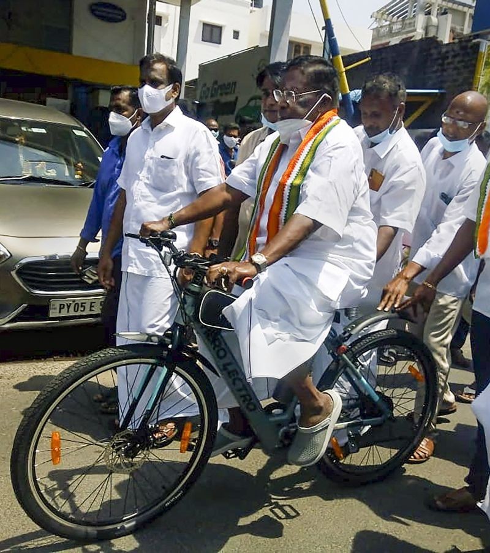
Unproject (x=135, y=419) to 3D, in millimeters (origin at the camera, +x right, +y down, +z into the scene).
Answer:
(-438, 571, 2463)

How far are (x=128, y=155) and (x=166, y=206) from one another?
35cm

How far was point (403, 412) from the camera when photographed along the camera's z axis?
347cm

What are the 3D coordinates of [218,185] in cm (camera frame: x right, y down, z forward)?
(-12, -43, 293)

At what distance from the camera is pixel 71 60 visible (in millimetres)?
15406

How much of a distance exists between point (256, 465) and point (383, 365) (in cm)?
85

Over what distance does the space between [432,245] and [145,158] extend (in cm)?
158

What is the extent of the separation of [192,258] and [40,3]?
52.0ft

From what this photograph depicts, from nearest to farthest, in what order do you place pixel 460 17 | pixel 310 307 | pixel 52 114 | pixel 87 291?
pixel 310 307 → pixel 87 291 → pixel 52 114 → pixel 460 17

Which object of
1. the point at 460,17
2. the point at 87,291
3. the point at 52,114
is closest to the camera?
the point at 87,291

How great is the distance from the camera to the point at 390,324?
11.2ft

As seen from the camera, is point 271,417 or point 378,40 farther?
point 378,40

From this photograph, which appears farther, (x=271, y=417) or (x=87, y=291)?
(x=87, y=291)

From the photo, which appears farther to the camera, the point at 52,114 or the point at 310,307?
the point at 52,114

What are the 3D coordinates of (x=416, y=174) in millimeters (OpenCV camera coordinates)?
(898, -533, 3229)

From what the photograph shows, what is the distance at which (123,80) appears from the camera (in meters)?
15.9

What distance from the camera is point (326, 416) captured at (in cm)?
266

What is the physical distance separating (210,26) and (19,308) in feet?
115

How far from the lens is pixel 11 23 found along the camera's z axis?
50.9 ft

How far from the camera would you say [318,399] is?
8.66 feet

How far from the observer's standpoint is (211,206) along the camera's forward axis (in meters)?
2.78

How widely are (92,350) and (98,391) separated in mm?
1474

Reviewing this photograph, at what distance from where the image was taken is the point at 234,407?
9.02ft
